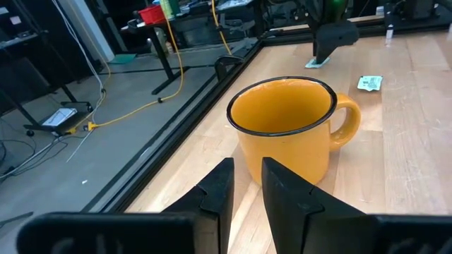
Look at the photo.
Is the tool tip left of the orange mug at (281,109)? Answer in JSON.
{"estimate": true}
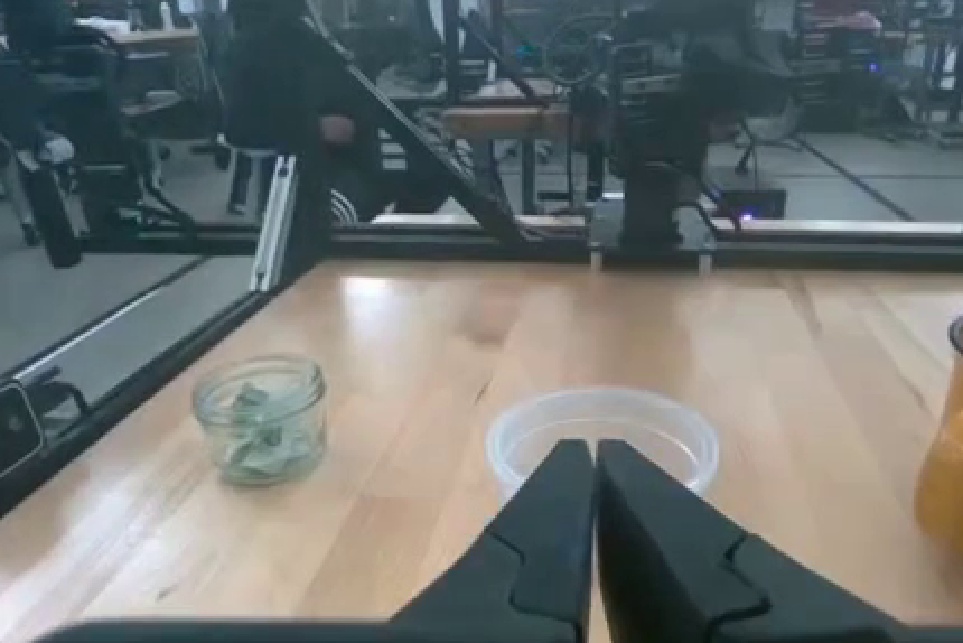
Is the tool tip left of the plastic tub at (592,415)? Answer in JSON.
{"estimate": true}
